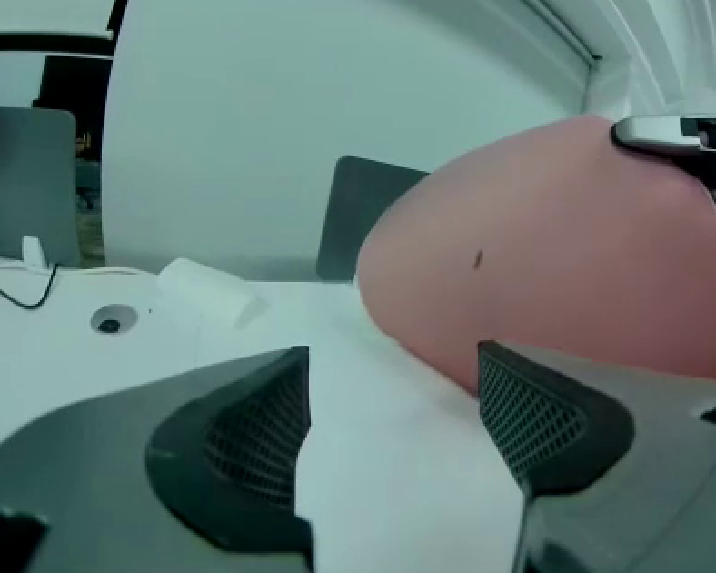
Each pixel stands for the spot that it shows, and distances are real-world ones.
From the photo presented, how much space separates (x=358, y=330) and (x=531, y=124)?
105.4 centimetres

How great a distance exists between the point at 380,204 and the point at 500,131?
27.45 inches

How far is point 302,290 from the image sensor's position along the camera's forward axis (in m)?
0.522

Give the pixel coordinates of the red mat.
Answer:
[553, 270]

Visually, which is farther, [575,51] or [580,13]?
[575,51]

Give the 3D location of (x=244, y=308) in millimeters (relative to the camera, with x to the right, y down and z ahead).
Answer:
(-163, 35, 396)

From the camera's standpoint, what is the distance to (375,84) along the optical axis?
1.943 feet

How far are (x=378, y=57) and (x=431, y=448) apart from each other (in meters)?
0.818

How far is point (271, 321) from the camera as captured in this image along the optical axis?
0.429m

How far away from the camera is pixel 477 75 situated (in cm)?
65.6

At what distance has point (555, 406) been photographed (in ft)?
0.175

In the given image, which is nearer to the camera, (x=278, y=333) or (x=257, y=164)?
(x=278, y=333)

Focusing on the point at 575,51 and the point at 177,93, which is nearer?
the point at 177,93

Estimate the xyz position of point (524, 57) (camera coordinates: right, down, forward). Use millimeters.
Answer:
(614, -822, 664)

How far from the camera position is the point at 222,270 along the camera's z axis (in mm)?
728

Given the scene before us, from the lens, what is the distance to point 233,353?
355 mm

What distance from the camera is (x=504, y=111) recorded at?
0.763 meters

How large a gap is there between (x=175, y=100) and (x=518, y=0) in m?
1.168
